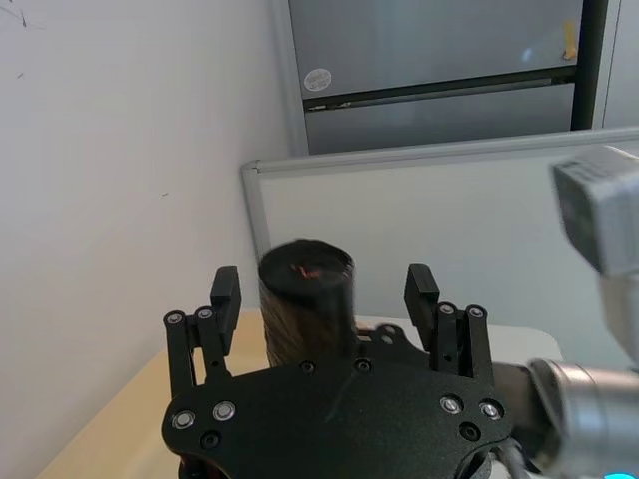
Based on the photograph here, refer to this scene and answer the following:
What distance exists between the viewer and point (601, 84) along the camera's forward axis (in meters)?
0.794

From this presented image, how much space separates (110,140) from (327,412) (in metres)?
0.469

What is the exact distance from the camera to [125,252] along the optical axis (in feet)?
1.594

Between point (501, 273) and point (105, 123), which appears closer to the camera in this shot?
point (105, 123)

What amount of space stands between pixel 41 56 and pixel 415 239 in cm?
58.6

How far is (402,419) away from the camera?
97 millimetres

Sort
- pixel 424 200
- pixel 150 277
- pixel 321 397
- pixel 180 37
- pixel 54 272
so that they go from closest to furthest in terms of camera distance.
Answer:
pixel 321 397
pixel 54 272
pixel 150 277
pixel 180 37
pixel 424 200

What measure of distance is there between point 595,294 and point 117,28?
2.715ft

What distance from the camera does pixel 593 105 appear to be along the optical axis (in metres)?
0.815

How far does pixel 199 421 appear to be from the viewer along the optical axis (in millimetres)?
97

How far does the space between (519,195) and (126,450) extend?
653 millimetres

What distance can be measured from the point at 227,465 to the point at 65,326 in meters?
0.405

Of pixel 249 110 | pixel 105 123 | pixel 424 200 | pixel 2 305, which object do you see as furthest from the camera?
pixel 249 110

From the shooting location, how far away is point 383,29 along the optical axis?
87.3 centimetres

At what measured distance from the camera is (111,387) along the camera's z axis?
465 millimetres

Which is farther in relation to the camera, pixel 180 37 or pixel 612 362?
pixel 612 362

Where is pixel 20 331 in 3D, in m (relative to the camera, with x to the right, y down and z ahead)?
(-0.280, 0.086, 0.365)

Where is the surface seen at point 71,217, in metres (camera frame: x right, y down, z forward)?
(-0.263, -0.023, 0.415)

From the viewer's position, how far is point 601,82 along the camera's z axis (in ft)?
2.603

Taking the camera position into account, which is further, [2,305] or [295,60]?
[295,60]

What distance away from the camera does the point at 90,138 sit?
436mm

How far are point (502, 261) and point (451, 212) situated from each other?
0.129 meters

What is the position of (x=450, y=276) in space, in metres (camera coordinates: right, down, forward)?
(0.242, 0.069, 0.728)
